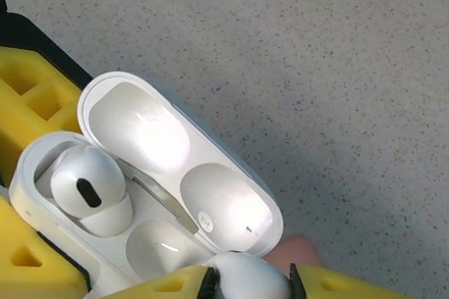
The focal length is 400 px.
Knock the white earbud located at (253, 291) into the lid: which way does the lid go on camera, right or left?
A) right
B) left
B
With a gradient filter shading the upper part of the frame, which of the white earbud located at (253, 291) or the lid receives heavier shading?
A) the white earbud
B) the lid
B
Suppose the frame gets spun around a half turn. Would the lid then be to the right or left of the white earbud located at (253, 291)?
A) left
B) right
B
